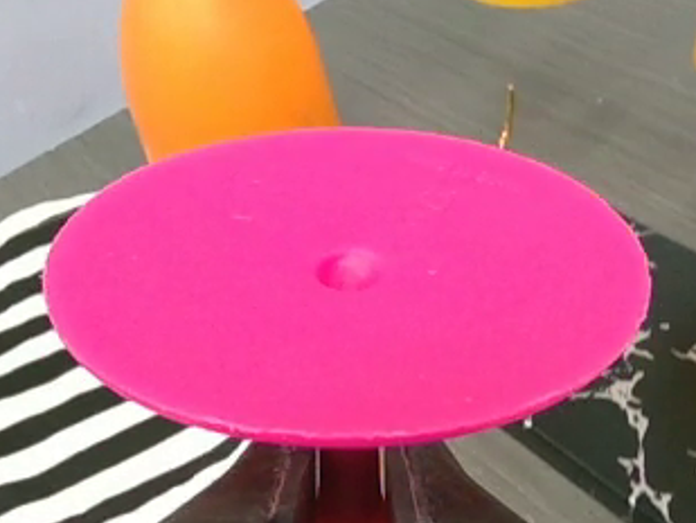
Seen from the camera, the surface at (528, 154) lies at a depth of 56.0 cm.
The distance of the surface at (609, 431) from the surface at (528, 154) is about 22.6 cm.
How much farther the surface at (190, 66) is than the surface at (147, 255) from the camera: 21.0 cm.
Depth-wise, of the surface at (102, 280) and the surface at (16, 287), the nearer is the surface at (102, 280).
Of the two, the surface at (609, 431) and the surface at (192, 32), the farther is the surface at (609, 431).
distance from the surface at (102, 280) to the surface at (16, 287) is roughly 47.4 cm
